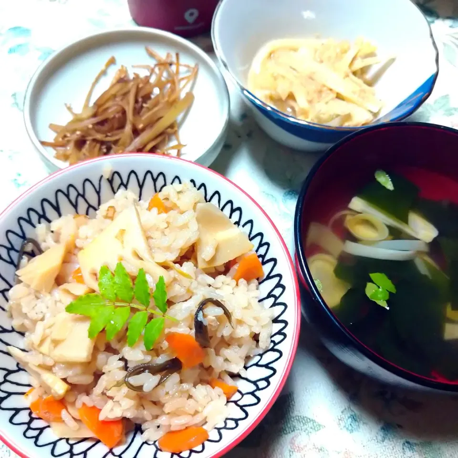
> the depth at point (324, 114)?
0.357 m
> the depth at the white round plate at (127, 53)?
0.402 m
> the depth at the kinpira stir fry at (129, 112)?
0.371 m
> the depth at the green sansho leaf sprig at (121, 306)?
0.268 m
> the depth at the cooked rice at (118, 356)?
0.271 m
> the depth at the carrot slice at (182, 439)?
0.266 m
